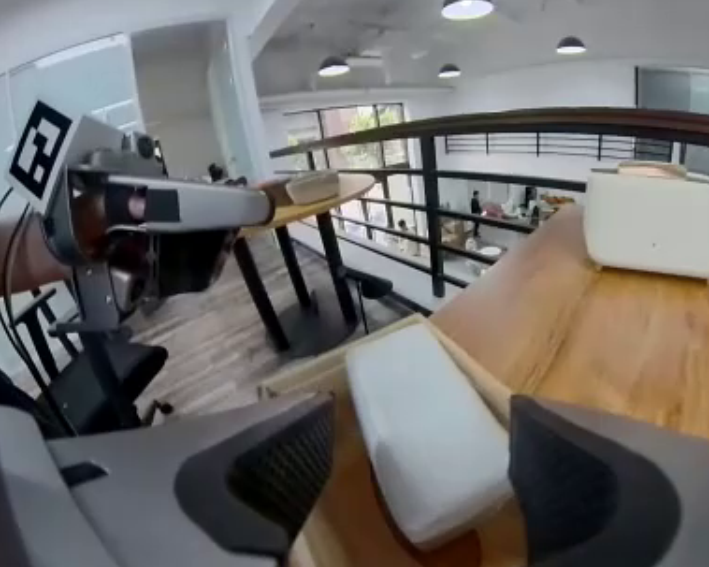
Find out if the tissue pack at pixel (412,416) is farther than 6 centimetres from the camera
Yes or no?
yes
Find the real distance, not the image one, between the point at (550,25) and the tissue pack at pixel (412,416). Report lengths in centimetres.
684.6 centimetres
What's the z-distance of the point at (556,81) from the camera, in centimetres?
392.5 centimetres
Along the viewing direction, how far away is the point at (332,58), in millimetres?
3917 millimetres
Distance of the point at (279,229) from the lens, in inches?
64.2 inches
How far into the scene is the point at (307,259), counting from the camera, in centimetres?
263.9 centimetres
